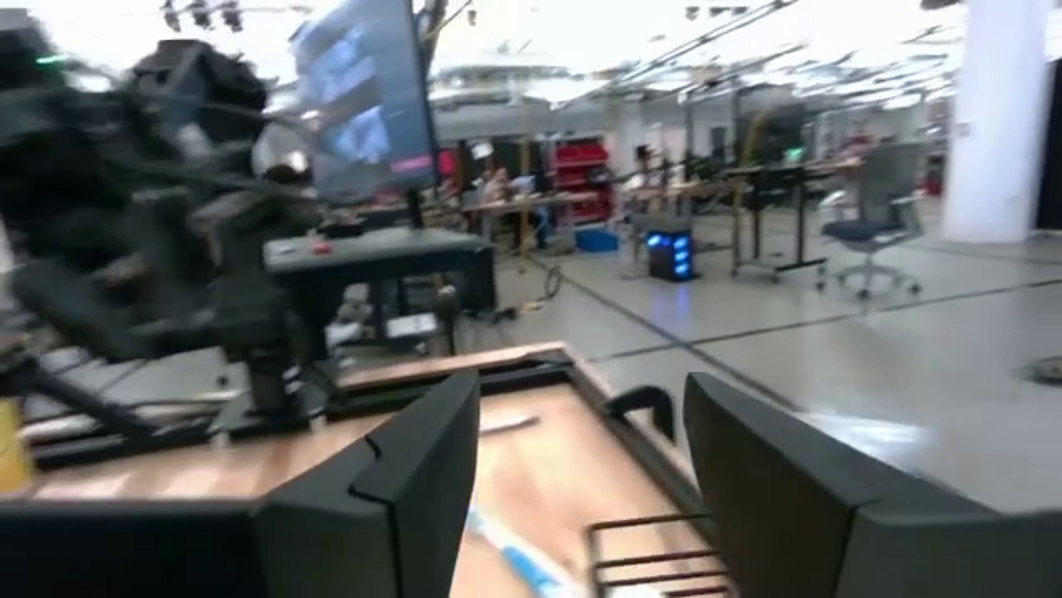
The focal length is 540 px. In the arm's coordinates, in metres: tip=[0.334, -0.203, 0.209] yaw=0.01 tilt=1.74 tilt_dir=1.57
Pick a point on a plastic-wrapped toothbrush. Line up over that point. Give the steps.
Plastic-wrapped toothbrush: at (543, 575)
Where the gripper would land: below the picture
Error right in the picture ≈ -0.021 m
Error up in the picture ≈ 0.223 m
Picture right, in the arm's axes = (cos(yaw), sin(yaw)) = (cos(0.01), sin(0.01)) = (1.000, 0.010)
Picture up, in the arm's axes = (-sin(yaw), cos(yaw)) = (-0.010, 1.000)
Move = error right × picture right + error up × picture up = -0.021 × (1.000, 0.010) + 0.223 × (-0.010, 1.000) = (-0.023, 0.223) m
New position = tip + move = (0.334, -0.203) + (-0.023, 0.223) = (0.311, 0.020) m
Distance to move = √((-0.023)² + 0.223²) = 0.224 m
Lined up to begin with (within 0.02 m)? 0.224 ≥ 0.02, so no
